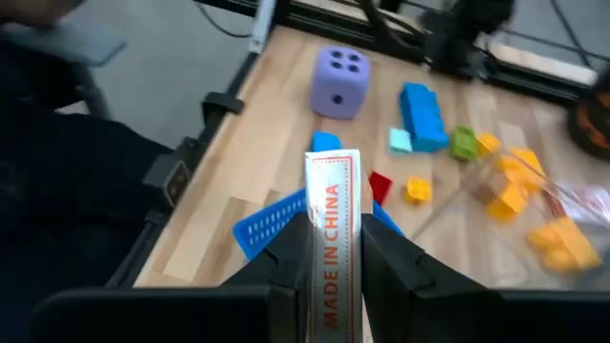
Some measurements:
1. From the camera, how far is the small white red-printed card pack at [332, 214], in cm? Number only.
9.6
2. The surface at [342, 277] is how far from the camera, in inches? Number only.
3.6
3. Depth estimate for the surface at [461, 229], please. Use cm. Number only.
41.9
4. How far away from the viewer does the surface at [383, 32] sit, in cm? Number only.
60.8
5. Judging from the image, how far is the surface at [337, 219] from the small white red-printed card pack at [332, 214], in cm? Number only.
0.2
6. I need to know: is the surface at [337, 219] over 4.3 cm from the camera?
Yep.
